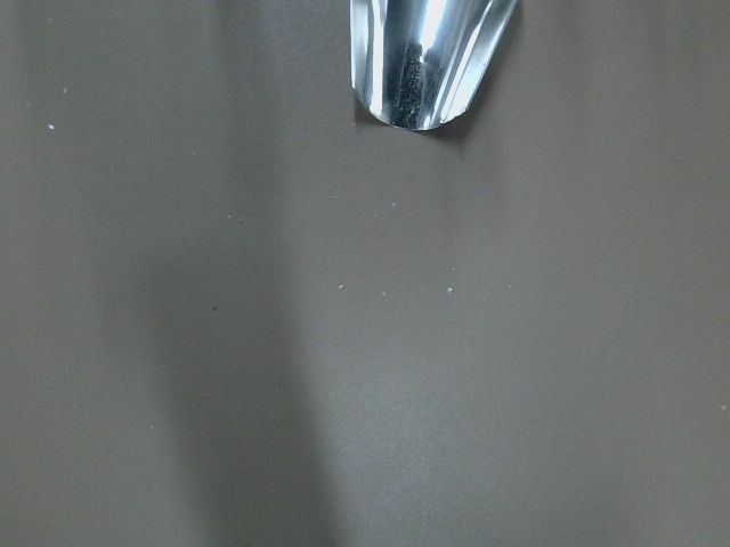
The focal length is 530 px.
depth of the point at (585, 194)
Report lengths in meters.
0.320
Give me the direct distance from the point at (451, 43) to the point at (34, 438). Report lengths in meters.
0.353
Estimate the camera's range to the point at (459, 411). Report lengths in meters.
0.332
Let me know the depth of the point at (472, 437). Report lengths in meters.
0.333
the depth at the point at (34, 438), in meters?
0.337
